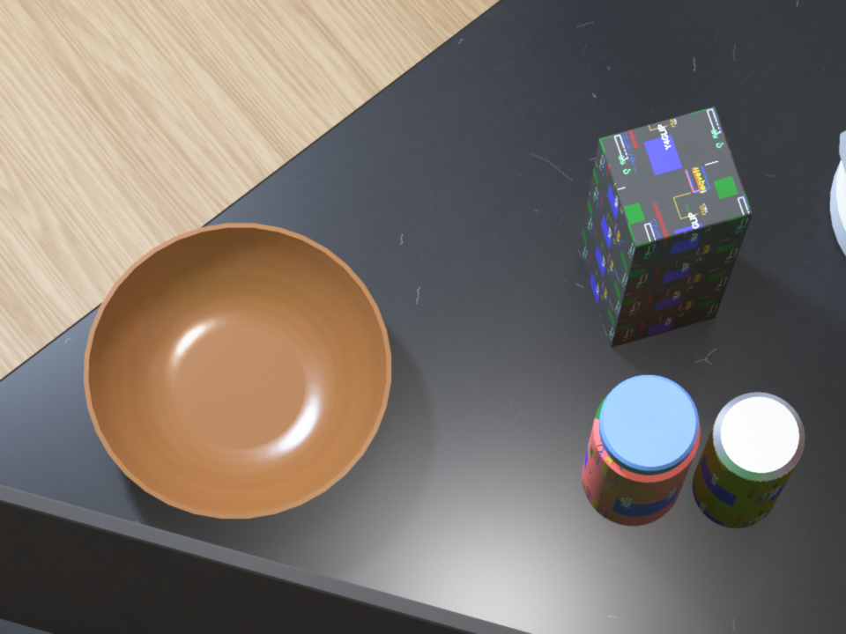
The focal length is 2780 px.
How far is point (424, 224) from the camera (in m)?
1.783
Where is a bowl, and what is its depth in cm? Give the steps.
Location: (237, 371)
Edge pixels: (84, 370), (390, 370)
Size in the image = 390 - 84 = 306 px
Real size ≈ 18.8 cm
Distance = focal length · real size / size in the image = 2780 · 18.8 / 306 = 170.8 cm
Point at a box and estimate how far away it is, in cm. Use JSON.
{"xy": [663, 225], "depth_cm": 156.7}
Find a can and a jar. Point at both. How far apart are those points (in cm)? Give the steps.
Can: at (747, 460), depth ≈ 160.1 cm
Jar: at (640, 450), depth ≈ 159.4 cm
Offset in the image plane ≈ 6.3 cm
Depth offset = 160.1 - 159.4 = 0.7 cm
Total distance = √(offset in the image plane² + depth offset²) = √(6.3² + 0.7²) = 6.3 cm
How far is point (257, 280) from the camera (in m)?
1.755
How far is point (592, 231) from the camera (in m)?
1.700
